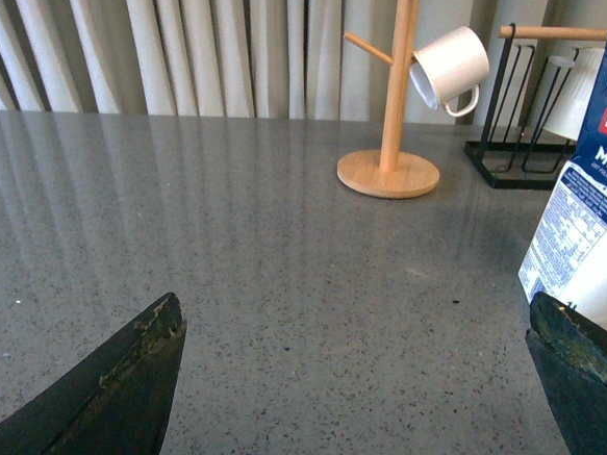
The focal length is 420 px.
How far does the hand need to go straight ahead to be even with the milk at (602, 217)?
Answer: About 143 millimeters, forward only.
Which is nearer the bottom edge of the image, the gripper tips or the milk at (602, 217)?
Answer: The gripper tips are closer to the bottom edge than the milk at (602, 217).
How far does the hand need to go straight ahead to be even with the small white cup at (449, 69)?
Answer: About 375 millimeters, forward only.
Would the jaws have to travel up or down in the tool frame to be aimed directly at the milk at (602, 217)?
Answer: Shift down.
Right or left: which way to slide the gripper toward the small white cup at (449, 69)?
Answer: Right, that's it.
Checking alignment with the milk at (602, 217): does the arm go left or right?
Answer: Easy: right.
